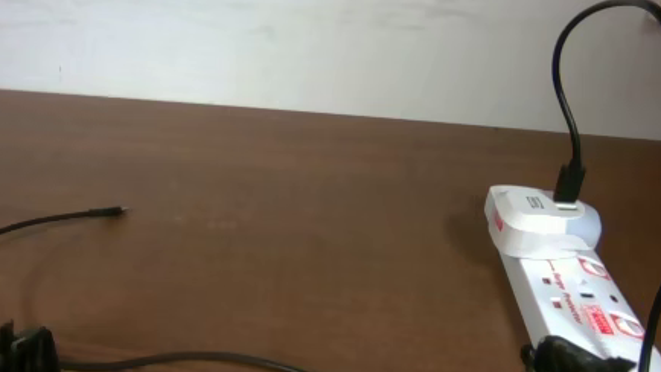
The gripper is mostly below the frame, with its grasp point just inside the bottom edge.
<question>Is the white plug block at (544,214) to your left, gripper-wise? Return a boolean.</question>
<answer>False</answer>
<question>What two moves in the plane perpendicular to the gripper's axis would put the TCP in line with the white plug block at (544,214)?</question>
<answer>Right 6.7 in / down 3.8 in</answer>
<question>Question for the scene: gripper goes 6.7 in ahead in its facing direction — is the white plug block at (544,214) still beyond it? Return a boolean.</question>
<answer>True</answer>
